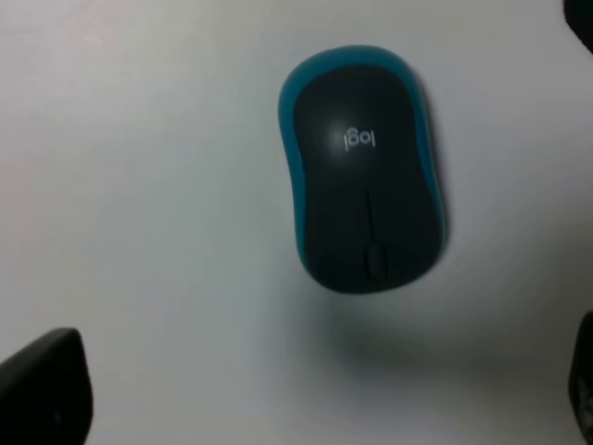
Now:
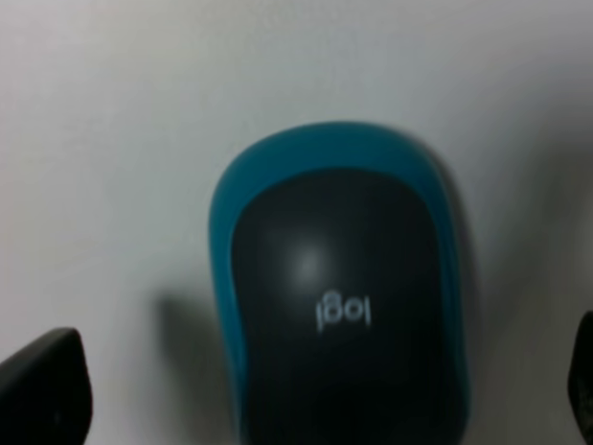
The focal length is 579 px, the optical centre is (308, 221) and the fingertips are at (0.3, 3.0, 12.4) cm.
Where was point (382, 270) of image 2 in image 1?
[380, 116]
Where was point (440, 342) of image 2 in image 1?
[417, 163]
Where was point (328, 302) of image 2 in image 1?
[350, 134]
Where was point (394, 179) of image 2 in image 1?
[383, 69]
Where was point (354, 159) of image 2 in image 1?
[359, 60]
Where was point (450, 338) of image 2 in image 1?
[424, 163]
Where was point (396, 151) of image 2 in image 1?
[383, 56]
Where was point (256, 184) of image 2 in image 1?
[303, 79]
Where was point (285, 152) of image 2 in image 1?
[318, 61]
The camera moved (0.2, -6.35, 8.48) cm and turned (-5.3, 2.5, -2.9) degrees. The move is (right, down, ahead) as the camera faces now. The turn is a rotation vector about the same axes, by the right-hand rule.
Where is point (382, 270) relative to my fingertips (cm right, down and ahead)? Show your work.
In image 1: (380, 116)
Lens distortion: small
Corrected for the turn = (380, 116) rotated by (5.3, -2.5, 2.9) degrees = (362, 63)
Shift in y = 63 - 270 = -207 px
Pixels from centre = 63 - 221 = -158 px
Depth = (focal length · move down - pixels from centre · move ahead) / shift = (579 · (-6.35) - (-158) · 8.48) / (-207) = (-3676.65 - (-1339.84)) / (-207) = -2336.81 / (-207) = 11.3 cm
Right of the camera = (x - centre x) · depth / focal length = (382 - 308) · 11.3 / 579 = 1.4 cm
Down from the camera = (y - centre y) · depth / focal length = (270 - 221) · 11.3 / 579 = 1.0 cm
From the fingertips = (right, down, depth) - fingertips = (1.4, 1.0, 11.3) - (0.3, 3.0, 12.4) = (1.1, -2.0, -1.1) cm
Between the fingers? no
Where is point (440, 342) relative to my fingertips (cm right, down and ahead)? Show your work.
In image 1: (417, 163)
Lens distortion: small
Corrected for the turn = (417, 163) rotated by (5.3, -2.5, 2.9) degrees = (396, 114)
Shift in y = 114 - 342 = -228 px
Pixels from centre = 114 - 221 = -107 px
Depth = (focal length · move down - pixels from centre · move ahead) / shift = (579 · (-6.35) - (-107) · 8.48) / (-228) = (-3676.65 - (-907.36)) / (-228) = -2769.29 / (-228) = 12.1 cm
Right of the camera = (x - centre x) · depth / focal length = (440 - 308) · 12.1 / 579 = 2.8 cm
Down from the camera = (y - centre y) · depth / focal length = (342 - 221) · 12.1 / 579 = 2.5 cm
From the fingertips = (right, down, depth) - fingertips = (2.8, 2.5, 12.1) - (0.3, 3.0, 12.4) = (2.5, -0.5, -0.3) cm
Between the fingers? maybe
